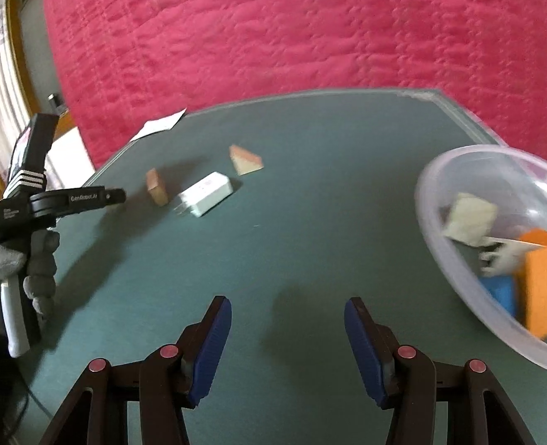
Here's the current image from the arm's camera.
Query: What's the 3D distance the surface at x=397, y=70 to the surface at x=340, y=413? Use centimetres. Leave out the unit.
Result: 65
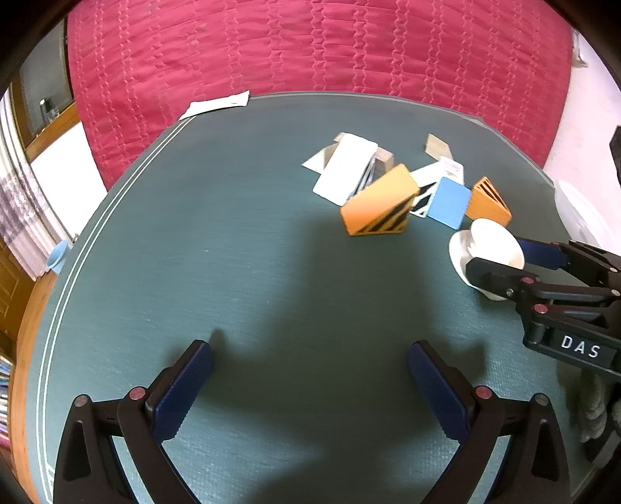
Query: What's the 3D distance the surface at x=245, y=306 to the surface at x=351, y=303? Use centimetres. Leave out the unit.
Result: 6
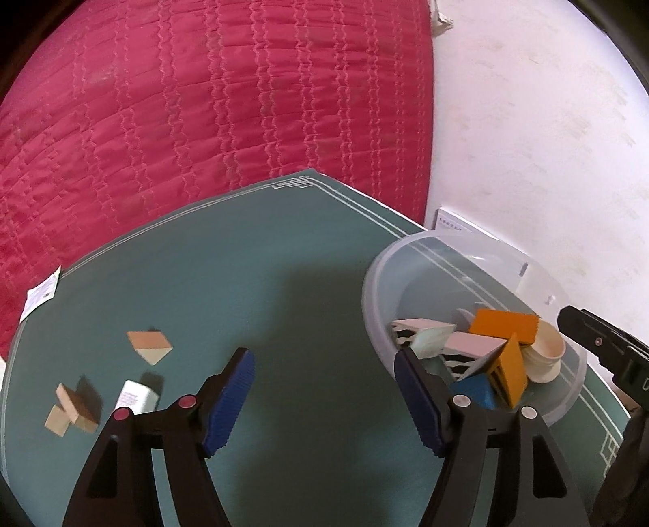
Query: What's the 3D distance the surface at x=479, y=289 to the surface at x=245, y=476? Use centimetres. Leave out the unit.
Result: 27
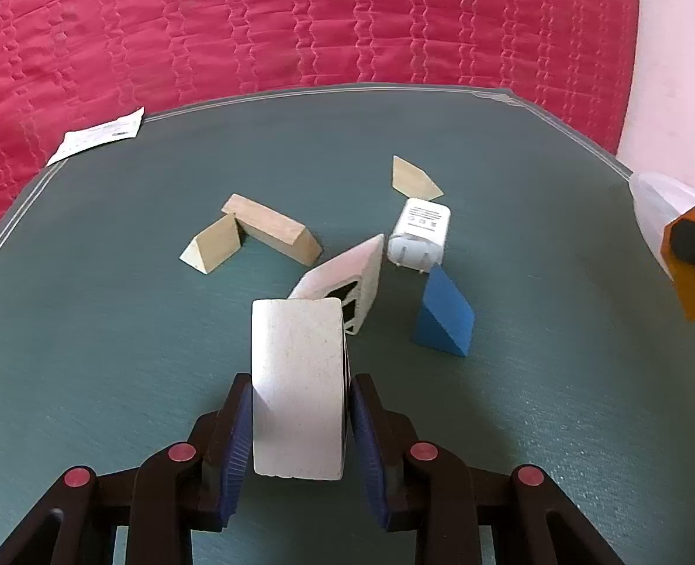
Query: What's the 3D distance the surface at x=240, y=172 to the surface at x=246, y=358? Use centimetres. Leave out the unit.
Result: 19
